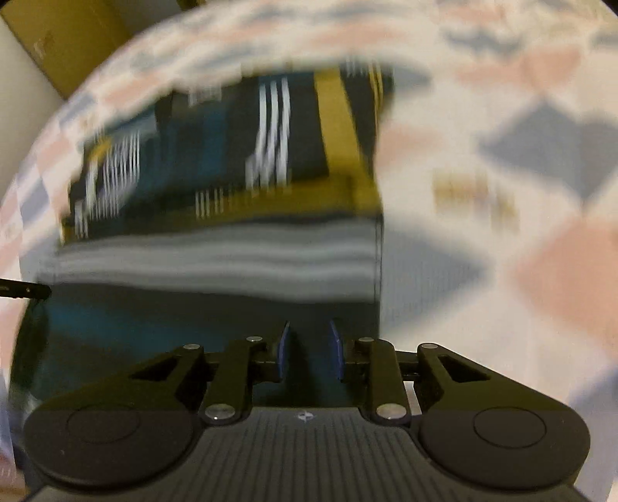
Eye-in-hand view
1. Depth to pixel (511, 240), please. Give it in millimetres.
177 mm
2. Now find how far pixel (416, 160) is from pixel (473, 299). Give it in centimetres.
12.9 cm
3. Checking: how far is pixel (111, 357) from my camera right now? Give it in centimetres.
20.4 cm
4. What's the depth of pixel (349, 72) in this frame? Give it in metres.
0.282 m
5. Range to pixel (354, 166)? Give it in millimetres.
213 mm
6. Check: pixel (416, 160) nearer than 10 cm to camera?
Nope
